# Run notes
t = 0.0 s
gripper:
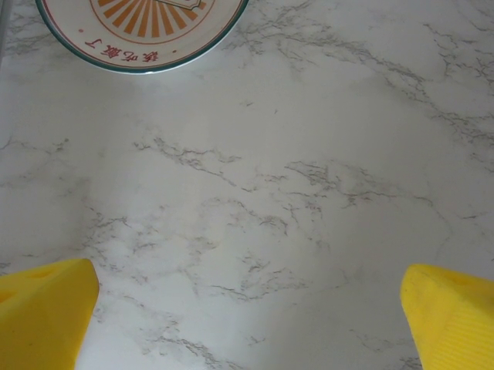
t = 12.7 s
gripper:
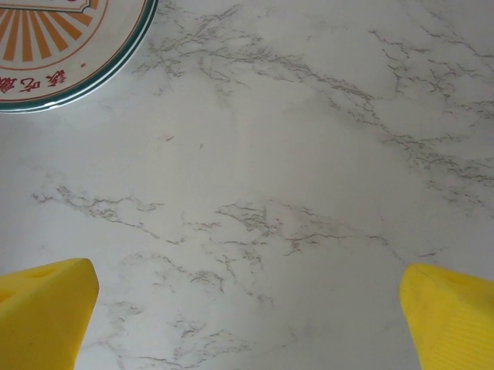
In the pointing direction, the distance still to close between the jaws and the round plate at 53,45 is 173 mm.
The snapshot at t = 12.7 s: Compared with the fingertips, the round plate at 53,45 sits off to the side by 147 mm to the left.
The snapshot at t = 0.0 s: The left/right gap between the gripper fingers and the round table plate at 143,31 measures 101 mm to the left.
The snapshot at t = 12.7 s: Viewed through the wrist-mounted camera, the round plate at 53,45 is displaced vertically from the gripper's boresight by 53 mm up.
